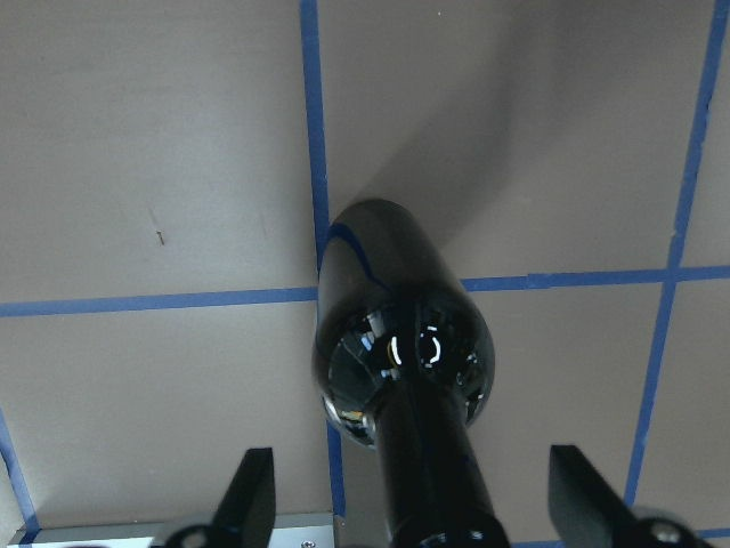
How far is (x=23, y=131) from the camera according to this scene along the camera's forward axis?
0.307 meters

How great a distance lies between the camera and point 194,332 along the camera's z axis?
0.360 meters

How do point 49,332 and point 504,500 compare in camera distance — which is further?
point 504,500

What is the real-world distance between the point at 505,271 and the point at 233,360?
198 millimetres

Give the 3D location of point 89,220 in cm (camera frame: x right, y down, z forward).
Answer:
(-17.5, -3.3, 32.8)

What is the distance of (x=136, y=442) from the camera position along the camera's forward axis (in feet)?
1.275

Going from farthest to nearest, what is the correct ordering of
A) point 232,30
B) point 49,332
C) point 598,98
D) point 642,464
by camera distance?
point 642,464
point 49,332
point 598,98
point 232,30

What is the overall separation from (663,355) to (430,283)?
27.0 centimetres

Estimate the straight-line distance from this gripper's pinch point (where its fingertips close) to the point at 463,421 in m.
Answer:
0.024

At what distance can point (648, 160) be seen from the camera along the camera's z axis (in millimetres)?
336

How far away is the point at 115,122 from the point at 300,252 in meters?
0.133

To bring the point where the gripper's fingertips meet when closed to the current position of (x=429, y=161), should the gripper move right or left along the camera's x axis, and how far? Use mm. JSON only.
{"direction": "right", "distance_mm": 25}

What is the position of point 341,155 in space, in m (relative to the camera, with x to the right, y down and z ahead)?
(-0.017, -0.072, 0.323)

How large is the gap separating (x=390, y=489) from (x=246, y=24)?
0.850 feet

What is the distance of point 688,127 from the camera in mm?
330

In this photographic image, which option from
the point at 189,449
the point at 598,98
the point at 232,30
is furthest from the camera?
the point at 189,449

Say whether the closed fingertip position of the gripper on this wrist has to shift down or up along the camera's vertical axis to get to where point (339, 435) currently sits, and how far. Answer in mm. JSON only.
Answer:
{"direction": "down", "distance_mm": 64}

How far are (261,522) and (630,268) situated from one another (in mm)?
316

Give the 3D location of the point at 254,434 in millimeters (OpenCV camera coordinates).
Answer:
(-86, 120, 392)

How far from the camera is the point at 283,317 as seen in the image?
0.360m

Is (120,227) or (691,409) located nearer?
(120,227)

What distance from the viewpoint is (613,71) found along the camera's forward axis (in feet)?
1.033

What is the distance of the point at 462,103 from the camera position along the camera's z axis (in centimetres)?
31.6

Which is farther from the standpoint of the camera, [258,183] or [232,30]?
[258,183]

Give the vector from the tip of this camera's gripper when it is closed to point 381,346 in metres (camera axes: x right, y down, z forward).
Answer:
(-0.008, -0.032, 0.029)

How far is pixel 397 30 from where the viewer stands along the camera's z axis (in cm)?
30.0

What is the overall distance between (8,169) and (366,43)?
226mm
